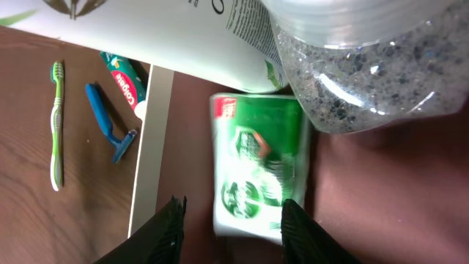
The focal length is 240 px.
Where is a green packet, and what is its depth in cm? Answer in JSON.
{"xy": [261, 125], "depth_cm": 13.0}
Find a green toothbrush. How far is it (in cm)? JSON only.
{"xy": [57, 68], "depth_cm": 34.2}
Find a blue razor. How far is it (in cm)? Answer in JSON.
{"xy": [121, 144], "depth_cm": 24.7}
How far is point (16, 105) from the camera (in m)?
0.433
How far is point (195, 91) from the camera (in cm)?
12.6
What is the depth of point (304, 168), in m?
0.143
